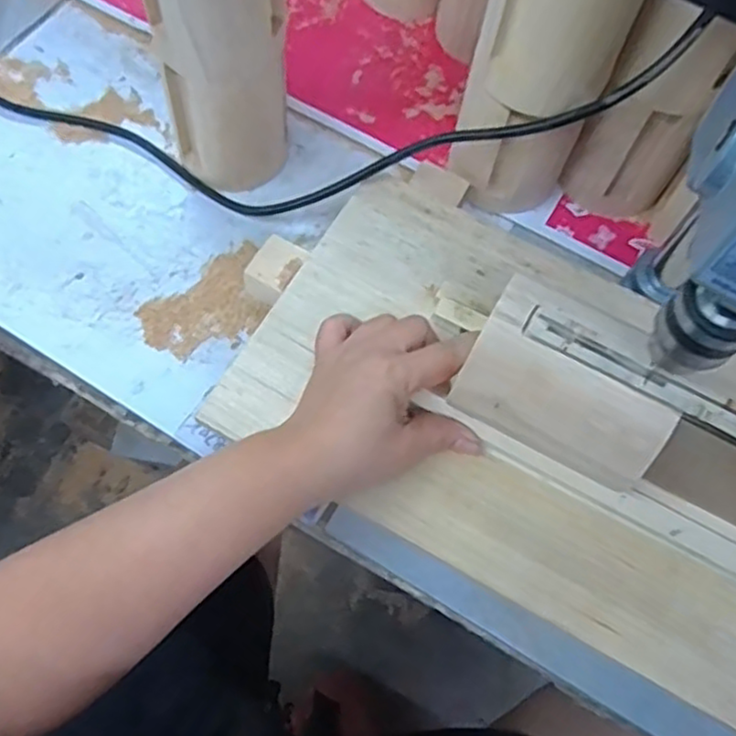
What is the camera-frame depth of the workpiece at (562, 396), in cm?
34.4
